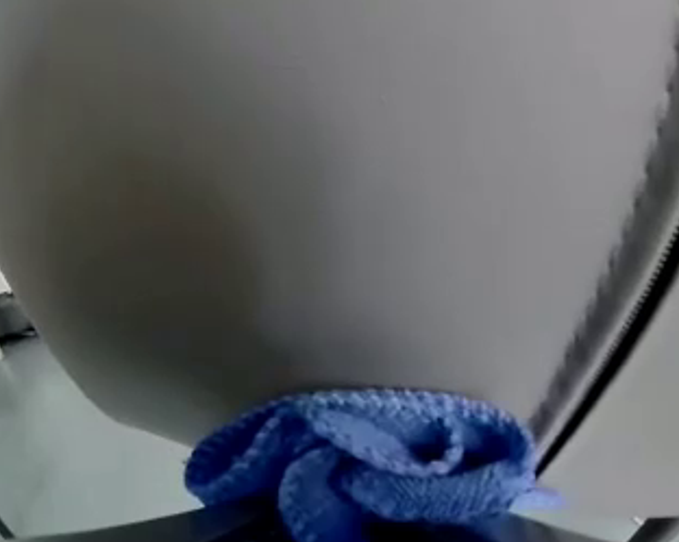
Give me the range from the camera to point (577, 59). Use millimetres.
101 millimetres.

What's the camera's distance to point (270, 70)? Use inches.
4.9 inches.

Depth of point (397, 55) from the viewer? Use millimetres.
118 millimetres.

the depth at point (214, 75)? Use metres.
0.126 metres.

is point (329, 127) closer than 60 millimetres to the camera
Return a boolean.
False

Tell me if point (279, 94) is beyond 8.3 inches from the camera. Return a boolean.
False

